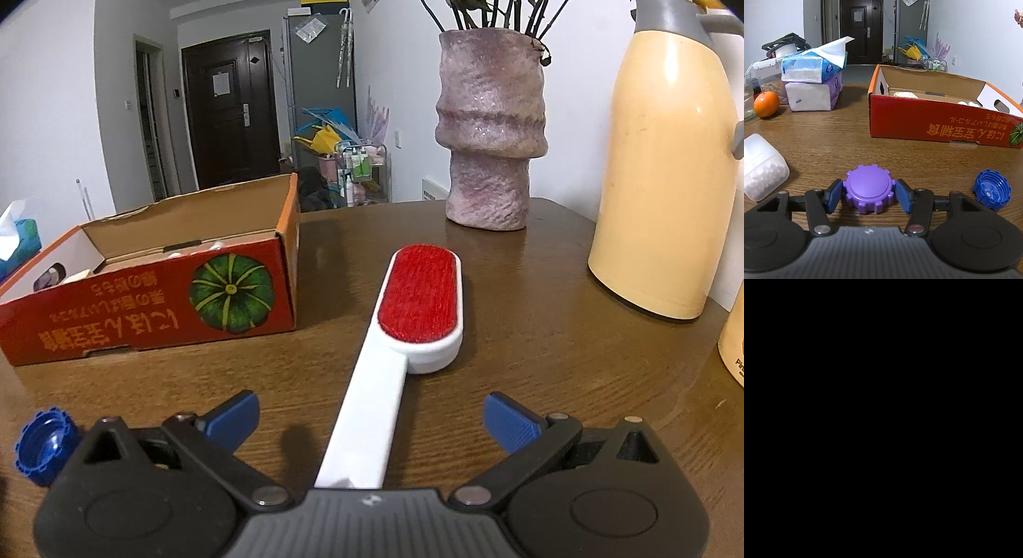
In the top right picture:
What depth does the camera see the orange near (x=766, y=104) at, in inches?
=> 11.4 in.
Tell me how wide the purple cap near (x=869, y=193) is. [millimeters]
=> 43 mm.
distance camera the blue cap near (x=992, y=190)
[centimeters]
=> 15.5 cm.
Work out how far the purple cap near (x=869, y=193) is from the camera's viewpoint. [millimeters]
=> 137 mm.
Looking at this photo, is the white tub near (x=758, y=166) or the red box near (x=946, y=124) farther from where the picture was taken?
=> The red box.
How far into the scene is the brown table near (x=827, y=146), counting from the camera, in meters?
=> 0.234 m.
